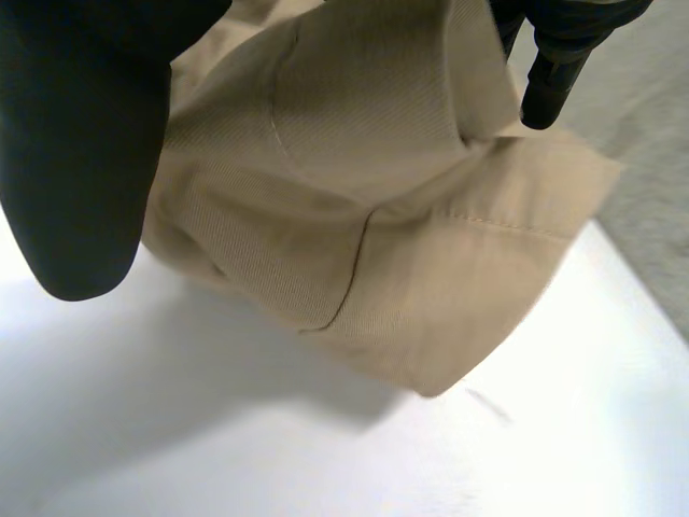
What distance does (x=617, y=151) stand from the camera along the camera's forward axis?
625 mm

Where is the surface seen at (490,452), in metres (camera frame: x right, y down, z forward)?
(0.084, 0.112, 0.237)

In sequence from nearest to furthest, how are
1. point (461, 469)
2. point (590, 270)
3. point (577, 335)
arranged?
1. point (461, 469)
2. point (577, 335)
3. point (590, 270)

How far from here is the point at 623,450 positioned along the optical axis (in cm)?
32.1

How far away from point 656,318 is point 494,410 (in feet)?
1.47

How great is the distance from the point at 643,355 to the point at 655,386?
0.04 m

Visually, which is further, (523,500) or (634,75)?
(634,75)

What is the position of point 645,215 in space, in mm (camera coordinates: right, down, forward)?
(439, -56, 605)

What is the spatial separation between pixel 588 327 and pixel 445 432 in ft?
0.85

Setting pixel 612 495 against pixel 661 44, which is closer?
pixel 612 495

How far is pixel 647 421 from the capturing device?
1.221 feet

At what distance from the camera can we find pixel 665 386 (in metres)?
0.45

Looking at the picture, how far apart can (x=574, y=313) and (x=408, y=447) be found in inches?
11.02

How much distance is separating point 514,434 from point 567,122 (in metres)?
0.59

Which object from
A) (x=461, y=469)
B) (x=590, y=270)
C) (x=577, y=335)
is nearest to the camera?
(x=461, y=469)

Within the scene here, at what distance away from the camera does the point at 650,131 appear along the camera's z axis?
0.59 m

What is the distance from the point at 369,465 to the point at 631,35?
705mm

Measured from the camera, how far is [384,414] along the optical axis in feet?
0.70

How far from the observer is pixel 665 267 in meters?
0.59

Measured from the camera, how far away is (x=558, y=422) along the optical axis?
29.0 cm

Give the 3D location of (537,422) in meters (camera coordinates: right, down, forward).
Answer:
(0.130, 0.110, 0.277)

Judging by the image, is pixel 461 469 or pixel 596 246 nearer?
pixel 461 469

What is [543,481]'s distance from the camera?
24.8 centimetres
